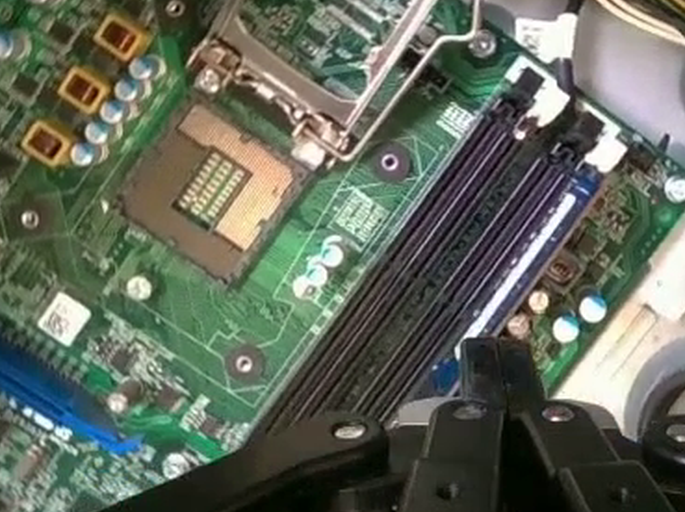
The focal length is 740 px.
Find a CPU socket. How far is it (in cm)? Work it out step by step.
Location: (212, 184)
Edge pixels: (151, 150), (270, 231)
Size in the image = sqrt((270 - 151)^2 + (231 - 150)^2) = 144 px
Actual size ≈ 4.0 cm
Distance = focal length * actual size / size in the image = 740 * 4.0 / 144 = 20.6 cm
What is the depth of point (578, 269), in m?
0.212
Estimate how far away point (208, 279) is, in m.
0.215
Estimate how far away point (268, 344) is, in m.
0.218
